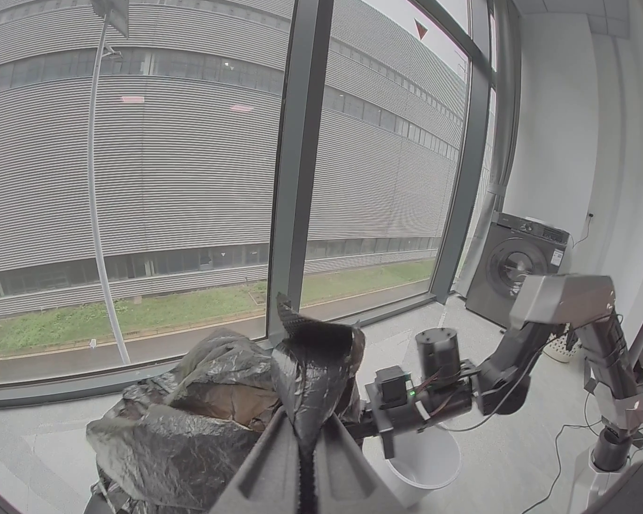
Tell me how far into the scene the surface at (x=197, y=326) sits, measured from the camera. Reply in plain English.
Looking through the camera, the surface at (x=197, y=326) is about 89.0 cm away.
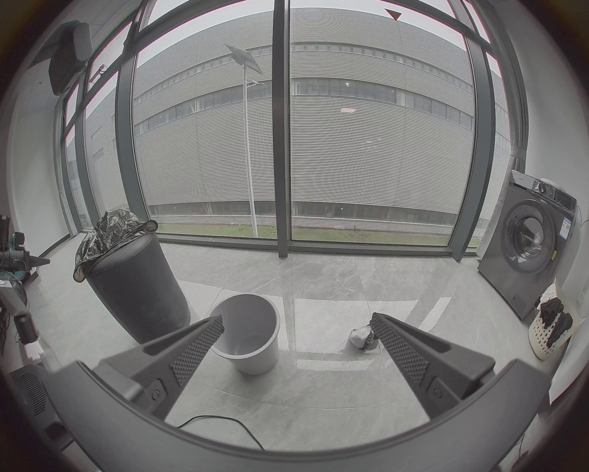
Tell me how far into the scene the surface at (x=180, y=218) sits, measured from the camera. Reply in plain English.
Looking through the camera, the surface at (x=180, y=218) is about 122.7 cm away.
